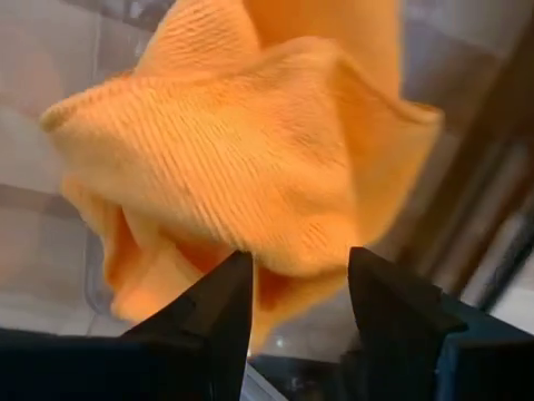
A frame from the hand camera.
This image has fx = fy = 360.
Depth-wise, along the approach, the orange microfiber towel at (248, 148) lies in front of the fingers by 1.5 cm.
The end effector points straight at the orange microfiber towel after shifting 1.8 cm to the left and 3.2 cm up.
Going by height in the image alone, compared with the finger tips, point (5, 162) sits higher.
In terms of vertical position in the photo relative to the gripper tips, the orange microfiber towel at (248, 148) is further up.
